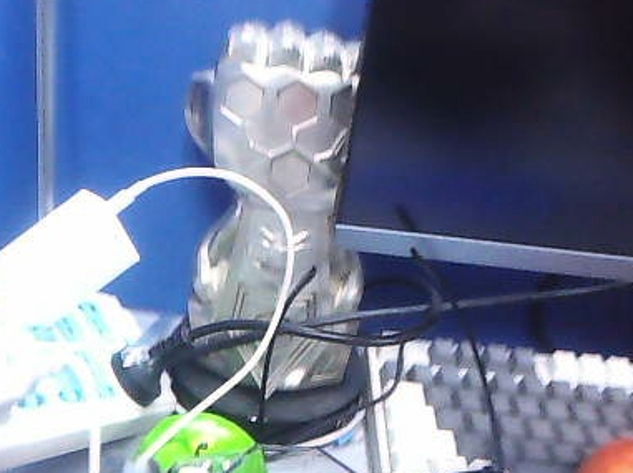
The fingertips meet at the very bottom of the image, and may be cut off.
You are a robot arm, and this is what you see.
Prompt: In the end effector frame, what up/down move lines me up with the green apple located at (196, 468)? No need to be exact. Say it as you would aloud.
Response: Twenty-six centimetres down

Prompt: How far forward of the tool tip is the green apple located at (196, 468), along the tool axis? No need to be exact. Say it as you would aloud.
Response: Twenty-one centimetres

